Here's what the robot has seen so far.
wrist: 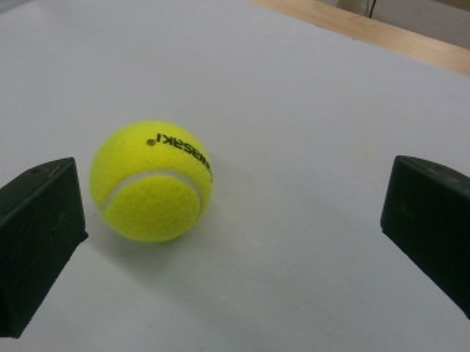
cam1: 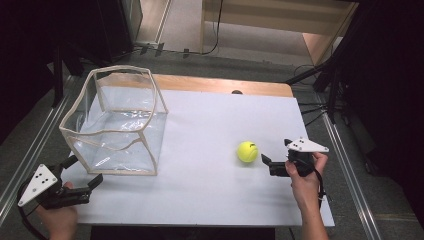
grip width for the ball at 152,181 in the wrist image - 62 millimetres
